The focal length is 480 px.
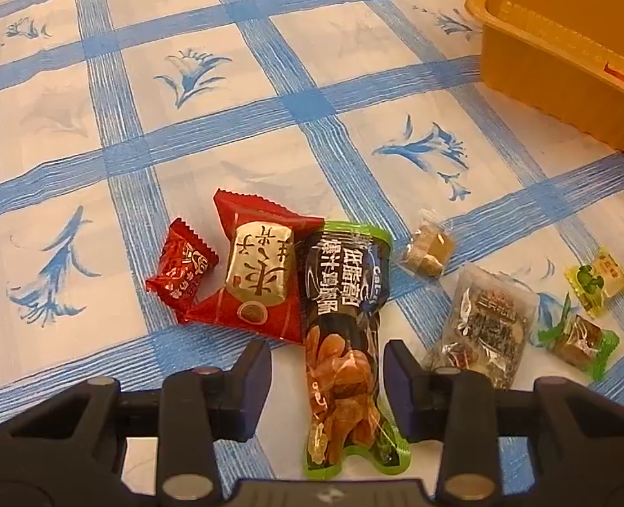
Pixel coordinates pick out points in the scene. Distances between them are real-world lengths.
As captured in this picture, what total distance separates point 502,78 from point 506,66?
0.014m

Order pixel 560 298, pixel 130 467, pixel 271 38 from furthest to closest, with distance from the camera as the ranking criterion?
pixel 271 38
pixel 560 298
pixel 130 467

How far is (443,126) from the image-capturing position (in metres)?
0.293

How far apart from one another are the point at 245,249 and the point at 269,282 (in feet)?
0.056

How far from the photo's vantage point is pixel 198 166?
258mm

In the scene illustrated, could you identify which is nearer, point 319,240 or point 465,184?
point 319,240

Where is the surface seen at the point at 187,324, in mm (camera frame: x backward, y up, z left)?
(-213, -32, 57)

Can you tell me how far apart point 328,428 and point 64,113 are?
245 mm

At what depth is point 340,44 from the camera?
12.81 inches

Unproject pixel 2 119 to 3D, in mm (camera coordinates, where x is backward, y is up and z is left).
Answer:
(-264, 87, 208)

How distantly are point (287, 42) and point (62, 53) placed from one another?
0.552 feet

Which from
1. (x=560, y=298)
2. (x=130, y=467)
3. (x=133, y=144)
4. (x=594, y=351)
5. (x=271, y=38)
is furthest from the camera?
(x=271, y=38)

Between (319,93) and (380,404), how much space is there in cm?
19.5

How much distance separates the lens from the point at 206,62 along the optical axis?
0.992ft

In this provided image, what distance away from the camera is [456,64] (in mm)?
330

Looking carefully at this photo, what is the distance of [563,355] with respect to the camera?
21.7cm

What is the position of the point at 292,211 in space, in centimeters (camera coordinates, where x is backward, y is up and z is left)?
(-24.9, 2.2, 1.0)

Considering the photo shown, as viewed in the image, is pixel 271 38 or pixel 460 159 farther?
pixel 271 38

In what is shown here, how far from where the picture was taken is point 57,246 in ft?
0.737

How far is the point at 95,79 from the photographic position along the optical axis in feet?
0.940

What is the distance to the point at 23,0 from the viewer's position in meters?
0.335

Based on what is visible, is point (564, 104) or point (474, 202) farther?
point (564, 104)

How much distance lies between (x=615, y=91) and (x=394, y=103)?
151 mm
